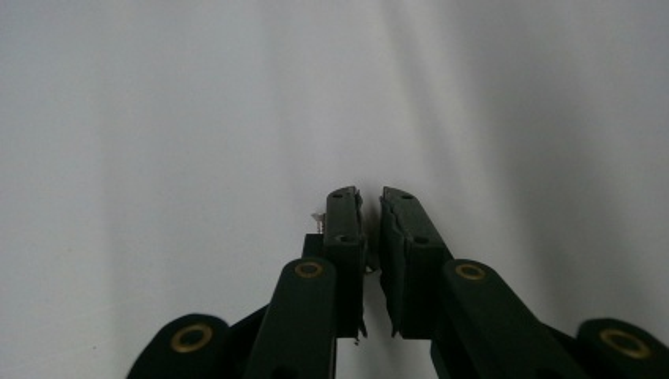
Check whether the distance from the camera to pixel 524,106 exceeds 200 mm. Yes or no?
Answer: No.
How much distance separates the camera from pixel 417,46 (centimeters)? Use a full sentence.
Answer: Pixel 417,46 is at a depth of 12.9 cm.
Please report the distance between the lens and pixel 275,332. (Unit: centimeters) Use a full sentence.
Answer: Pixel 275,332 has a depth from the camera of 5.0 cm.
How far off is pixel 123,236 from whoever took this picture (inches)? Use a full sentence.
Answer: Along the camera's viewing axis, pixel 123,236 is 4.9 in out.
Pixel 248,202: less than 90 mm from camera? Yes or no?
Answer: No.
